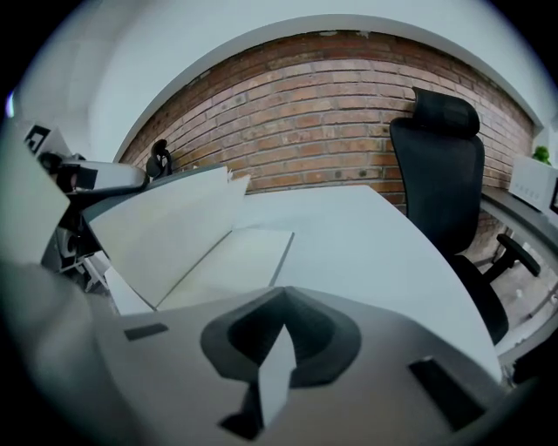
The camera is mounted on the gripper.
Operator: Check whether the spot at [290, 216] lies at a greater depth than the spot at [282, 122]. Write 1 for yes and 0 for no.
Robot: 0
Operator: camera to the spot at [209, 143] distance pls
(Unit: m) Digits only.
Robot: 0.581
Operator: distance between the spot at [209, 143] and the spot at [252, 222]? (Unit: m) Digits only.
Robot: 0.581
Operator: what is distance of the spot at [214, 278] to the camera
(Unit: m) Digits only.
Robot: 0.168
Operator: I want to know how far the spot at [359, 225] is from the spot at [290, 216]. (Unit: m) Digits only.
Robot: 0.157
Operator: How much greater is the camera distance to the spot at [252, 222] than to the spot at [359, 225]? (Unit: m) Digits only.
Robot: 0.089
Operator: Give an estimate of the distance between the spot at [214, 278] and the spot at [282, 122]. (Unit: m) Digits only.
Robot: 0.597
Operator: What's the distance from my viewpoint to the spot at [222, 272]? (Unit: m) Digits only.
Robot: 0.178
